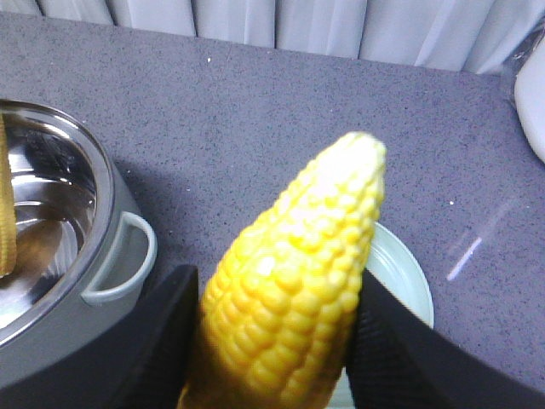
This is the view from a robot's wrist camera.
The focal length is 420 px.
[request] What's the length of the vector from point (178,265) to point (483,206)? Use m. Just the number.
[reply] 0.363
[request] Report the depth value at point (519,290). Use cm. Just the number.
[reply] 45.4
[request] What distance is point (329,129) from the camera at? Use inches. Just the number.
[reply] 22.6
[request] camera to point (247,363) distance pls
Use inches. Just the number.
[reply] 3.8
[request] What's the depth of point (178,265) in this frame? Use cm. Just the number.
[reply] 45.7
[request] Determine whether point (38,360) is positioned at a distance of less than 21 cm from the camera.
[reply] no
